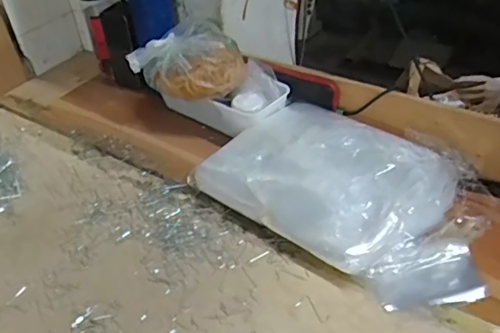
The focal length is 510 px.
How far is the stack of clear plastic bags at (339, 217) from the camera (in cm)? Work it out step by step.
Edges: (233, 138), (485, 296)
Actual span ~ 34.9 cm
Span in pixels = sqrt((485 - 233)**2 + (296 - 138)**2) = 297 px
Depth = focal length * actual span / span in pixels = 510 * 34.9 / 297 = 59.9 cm
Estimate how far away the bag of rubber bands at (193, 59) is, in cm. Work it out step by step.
Edges: (127, 59), (243, 59)
Actual span ~ 15.9 cm
Span in pixels = 243 - 127 = 116 px
Depth = focal length * actual span / span in pixels = 510 * 15.9 / 116 = 69.9 cm
